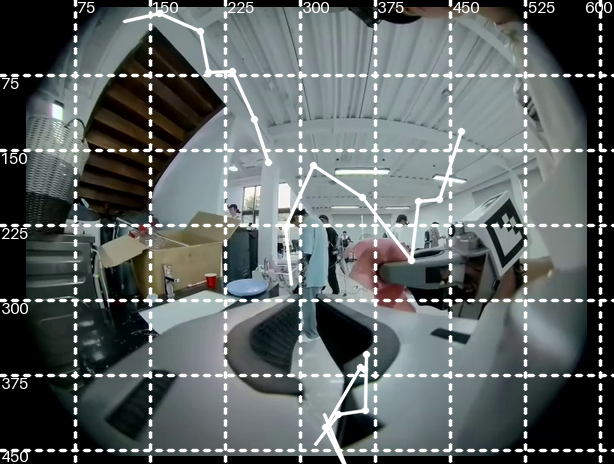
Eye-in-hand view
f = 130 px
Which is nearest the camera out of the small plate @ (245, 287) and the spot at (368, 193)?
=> the small plate @ (245, 287)
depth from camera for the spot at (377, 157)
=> 2.5m
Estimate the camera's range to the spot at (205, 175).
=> 1.2m
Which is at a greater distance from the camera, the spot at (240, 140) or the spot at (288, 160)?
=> the spot at (288, 160)
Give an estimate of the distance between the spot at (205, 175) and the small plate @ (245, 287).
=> 1.3m
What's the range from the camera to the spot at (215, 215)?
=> 1.1m
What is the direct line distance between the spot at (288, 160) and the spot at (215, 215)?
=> 2.2m
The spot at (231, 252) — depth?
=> 1.4m
